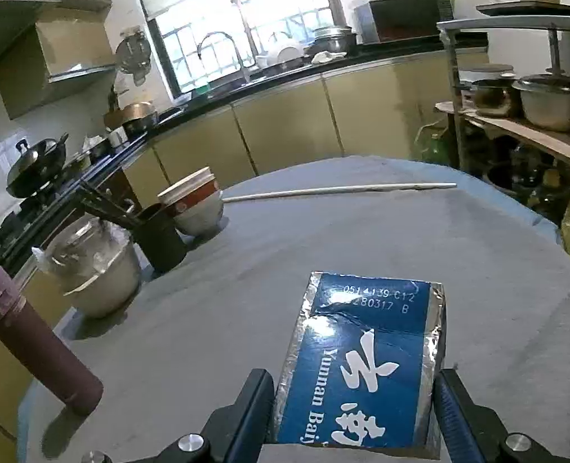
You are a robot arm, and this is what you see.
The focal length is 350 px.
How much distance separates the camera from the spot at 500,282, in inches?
12.2 inches.
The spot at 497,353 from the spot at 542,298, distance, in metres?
~0.085 metres
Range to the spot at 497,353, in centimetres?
Around 24.6 centimetres.
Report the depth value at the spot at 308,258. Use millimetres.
Its depth is about 471 millimetres.
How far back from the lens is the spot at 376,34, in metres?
That's 1.518 metres.
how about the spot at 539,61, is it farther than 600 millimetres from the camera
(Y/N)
Y.
